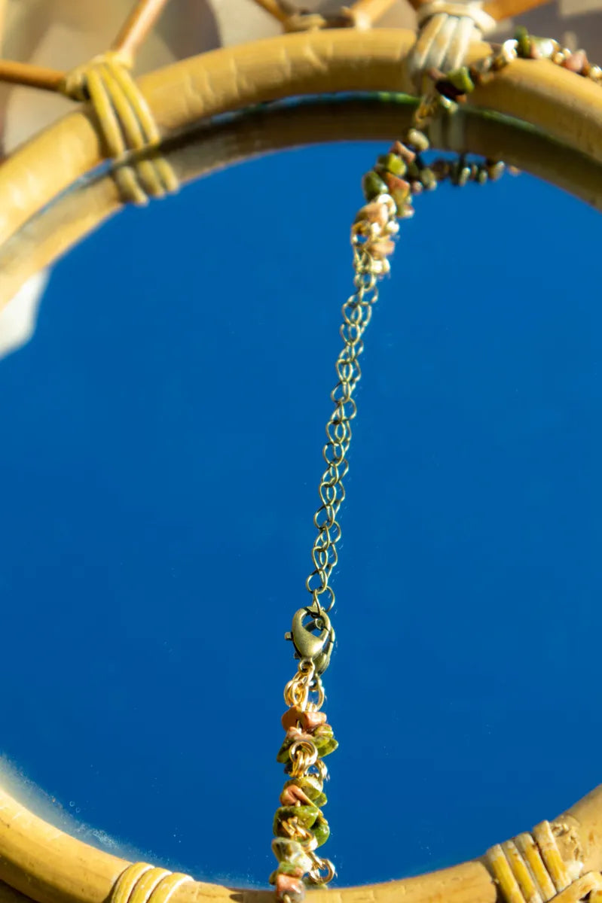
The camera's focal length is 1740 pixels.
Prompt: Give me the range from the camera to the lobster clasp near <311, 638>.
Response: From the look of it, the lobster clasp near <311, 638> is 30.2cm from the camera.

